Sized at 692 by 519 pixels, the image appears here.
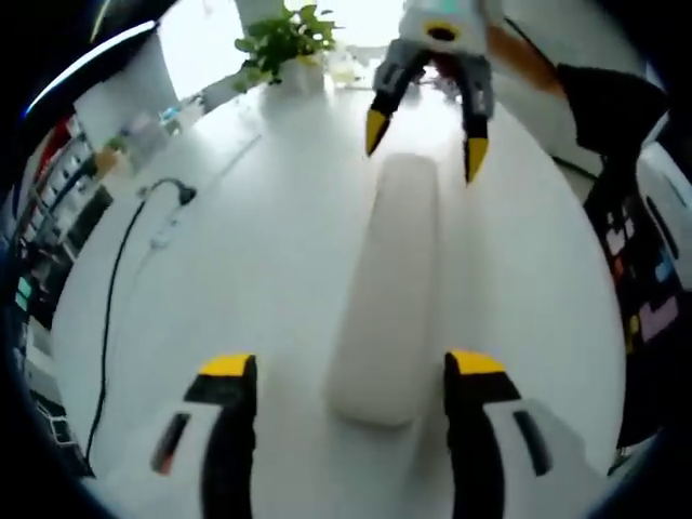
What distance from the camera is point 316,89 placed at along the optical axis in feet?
1.93

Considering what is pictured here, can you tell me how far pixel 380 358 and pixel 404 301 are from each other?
4.2cm

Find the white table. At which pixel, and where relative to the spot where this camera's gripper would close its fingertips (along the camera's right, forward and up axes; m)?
[238,238], offset (-0.116, 0.089, 0.070)

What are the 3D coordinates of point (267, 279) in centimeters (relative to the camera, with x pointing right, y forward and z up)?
(-7.1, 18.0, -1.9)

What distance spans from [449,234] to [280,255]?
151 millimetres

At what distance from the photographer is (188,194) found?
0.27 meters

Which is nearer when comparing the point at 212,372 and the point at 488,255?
the point at 212,372

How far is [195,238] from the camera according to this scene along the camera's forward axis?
0.736ft

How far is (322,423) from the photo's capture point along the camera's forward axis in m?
0.11

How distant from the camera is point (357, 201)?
22.4cm

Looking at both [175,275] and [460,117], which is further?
[460,117]

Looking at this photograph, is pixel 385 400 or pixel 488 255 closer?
pixel 385 400

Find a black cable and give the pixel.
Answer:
[111,281]

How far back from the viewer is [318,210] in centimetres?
22.2

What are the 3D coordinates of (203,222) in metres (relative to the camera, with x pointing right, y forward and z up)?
(-0.188, 0.239, 0.044)

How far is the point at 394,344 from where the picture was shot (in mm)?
131

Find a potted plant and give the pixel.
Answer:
(283,43)

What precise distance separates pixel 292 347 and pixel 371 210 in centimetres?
14.2

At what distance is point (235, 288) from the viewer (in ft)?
0.58

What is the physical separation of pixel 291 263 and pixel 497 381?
0.556 feet
